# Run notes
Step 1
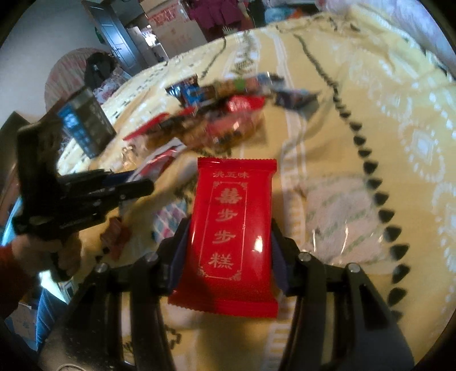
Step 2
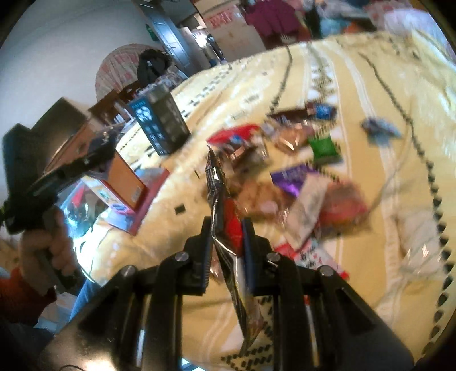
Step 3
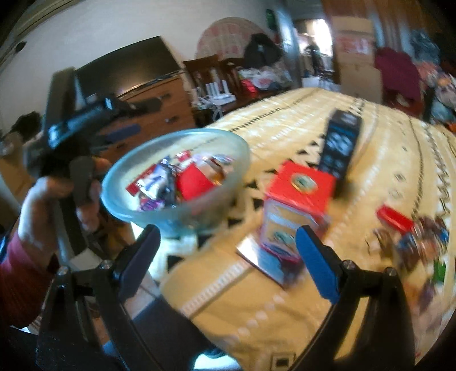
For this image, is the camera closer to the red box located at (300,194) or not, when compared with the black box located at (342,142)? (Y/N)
Y

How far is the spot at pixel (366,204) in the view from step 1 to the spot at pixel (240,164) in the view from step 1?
about 11.7 centimetres

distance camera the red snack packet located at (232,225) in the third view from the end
about 10.6 centimetres

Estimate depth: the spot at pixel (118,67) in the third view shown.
about 100.5 centimetres

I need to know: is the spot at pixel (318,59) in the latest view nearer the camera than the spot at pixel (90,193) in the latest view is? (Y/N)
N

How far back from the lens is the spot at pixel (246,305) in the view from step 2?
about 7.9 centimetres

